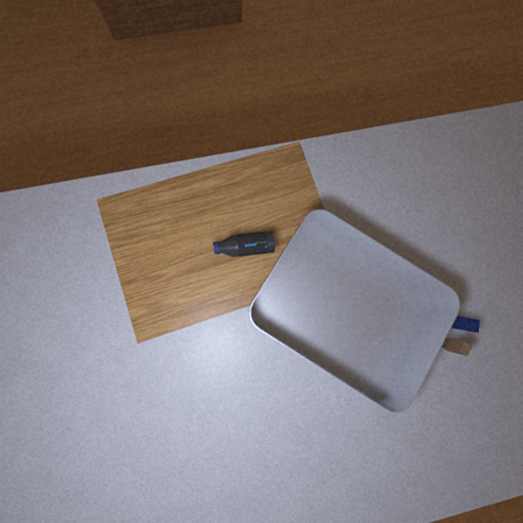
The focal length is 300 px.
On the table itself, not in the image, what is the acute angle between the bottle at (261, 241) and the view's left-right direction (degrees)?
7°
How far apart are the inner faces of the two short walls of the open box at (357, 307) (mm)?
385mm
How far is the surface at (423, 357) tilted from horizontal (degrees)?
90°
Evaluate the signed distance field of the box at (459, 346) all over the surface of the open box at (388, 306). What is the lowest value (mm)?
58mm
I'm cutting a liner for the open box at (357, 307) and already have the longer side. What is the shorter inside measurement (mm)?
291mm
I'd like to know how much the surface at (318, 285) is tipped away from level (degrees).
0°
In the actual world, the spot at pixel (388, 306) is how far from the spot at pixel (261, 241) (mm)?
353mm
